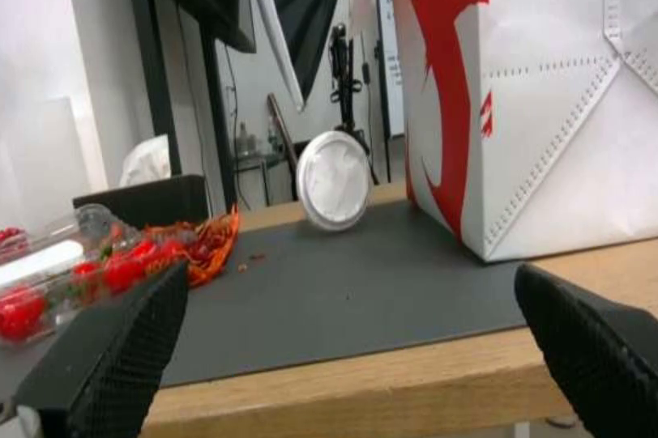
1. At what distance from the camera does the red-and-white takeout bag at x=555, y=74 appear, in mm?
The depth is 255 millimeters.
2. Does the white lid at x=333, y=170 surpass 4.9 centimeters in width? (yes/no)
yes
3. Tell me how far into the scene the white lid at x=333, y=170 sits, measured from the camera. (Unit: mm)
Close to 455 millimeters.
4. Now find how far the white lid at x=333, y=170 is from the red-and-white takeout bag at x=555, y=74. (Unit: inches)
approx 9.5 inches
